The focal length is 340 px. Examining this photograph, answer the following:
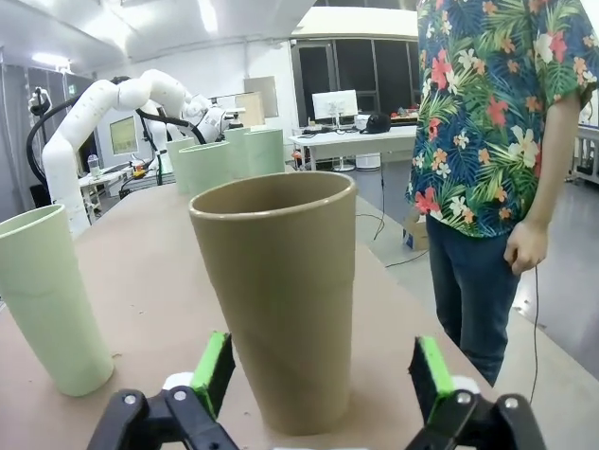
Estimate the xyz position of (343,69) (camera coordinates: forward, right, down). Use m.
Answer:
(6.041, 0.848, -2.981)

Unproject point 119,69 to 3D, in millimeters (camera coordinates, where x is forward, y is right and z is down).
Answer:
(5128, -3231, -2837)

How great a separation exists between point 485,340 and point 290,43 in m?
6.170

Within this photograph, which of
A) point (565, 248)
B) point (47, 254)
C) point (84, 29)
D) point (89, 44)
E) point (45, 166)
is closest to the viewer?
point (47, 254)

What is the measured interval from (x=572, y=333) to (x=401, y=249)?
1.337 metres

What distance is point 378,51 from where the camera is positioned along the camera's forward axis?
6.027 meters

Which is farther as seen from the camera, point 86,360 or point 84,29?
point 84,29

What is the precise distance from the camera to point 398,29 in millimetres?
5740

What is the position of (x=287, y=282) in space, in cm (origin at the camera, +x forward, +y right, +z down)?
(14.8, -0.5, 2.5)

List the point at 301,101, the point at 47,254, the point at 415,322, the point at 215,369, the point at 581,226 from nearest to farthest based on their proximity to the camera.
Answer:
the point at 215,369 → the point at 47,254 → the point at 415,322 → the point at 581,226 → the point at 301,101

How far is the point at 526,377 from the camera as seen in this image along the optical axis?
1.106m

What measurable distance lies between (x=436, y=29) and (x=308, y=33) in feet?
19.367

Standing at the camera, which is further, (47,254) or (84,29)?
(84,29)

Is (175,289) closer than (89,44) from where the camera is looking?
Yes

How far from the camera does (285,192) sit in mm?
218

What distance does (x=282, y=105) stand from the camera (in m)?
5.998

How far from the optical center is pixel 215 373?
0.105m

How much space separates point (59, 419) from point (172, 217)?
0.587 metres

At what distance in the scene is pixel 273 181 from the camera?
0.710ft

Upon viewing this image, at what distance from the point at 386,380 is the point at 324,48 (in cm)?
659.4

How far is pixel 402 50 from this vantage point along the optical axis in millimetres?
6090

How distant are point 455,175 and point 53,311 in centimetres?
67.2

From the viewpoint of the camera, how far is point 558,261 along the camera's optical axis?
188.6 cm
